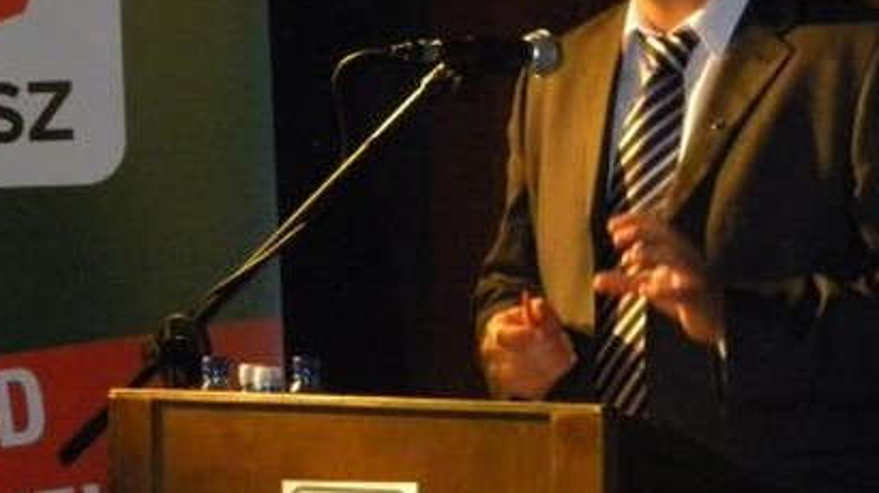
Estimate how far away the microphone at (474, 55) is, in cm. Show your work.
Edges: (389, 57), (560, 51)
Physical size across the line of sight ≈ 18.6 cm
Size in pixels = sqrt((560 - 389)^2 + (57 - 51)^2) = 171 px
Focal length ≈ 6840 px
Distance from the camera = focal length * physical size / size in pixels = 6840 * 18.6 / 171 = 744.0 cm
